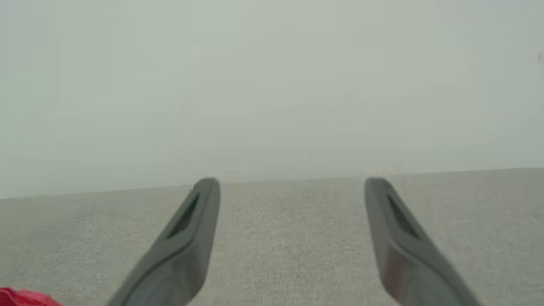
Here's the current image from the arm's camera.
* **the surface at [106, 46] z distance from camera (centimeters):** 70.0
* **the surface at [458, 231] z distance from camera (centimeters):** 34.9
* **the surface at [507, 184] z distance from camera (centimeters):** 42.9
